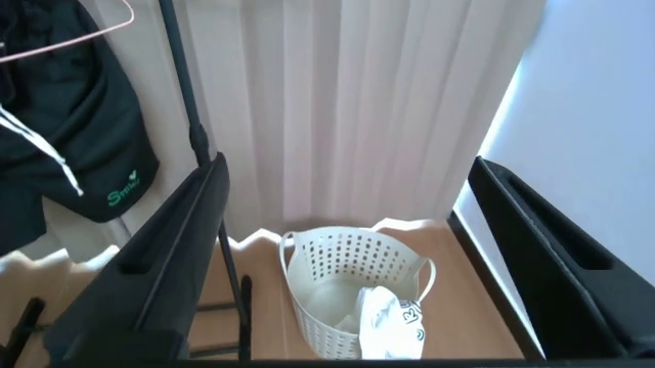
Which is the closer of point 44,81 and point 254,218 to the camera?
point 44,81

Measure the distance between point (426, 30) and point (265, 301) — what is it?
109.8 cm

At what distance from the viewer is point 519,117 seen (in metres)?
1.136

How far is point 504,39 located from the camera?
1043mm

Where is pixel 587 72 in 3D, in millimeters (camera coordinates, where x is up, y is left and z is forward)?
(308, -718, 891)

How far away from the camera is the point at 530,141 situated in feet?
3.618

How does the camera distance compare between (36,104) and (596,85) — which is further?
(596,85)

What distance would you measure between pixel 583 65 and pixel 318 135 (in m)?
0.801

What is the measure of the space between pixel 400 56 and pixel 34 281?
1578mm

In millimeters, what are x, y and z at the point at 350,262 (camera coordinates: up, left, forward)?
(-301, -95, 1276)

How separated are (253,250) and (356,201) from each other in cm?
50.3

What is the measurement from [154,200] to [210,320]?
50.2 cm

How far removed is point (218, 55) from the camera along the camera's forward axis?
2.996 feet

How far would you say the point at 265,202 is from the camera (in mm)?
1343

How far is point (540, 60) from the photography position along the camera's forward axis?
3.374 ft

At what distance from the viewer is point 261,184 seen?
4.190 ft

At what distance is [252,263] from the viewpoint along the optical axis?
4.619ft

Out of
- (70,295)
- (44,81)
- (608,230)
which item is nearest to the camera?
(44,81)

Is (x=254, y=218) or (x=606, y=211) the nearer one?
(x=606, y=211)

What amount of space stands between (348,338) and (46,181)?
2.565 feet

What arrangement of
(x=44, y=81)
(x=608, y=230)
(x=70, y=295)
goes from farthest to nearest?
(x=70, y=295)
(x=608, y=230)
(x=44, y=81)

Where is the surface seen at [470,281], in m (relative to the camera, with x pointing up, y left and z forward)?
(-0.417, -0.619, 1.406)

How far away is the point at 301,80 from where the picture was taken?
39.81 inches
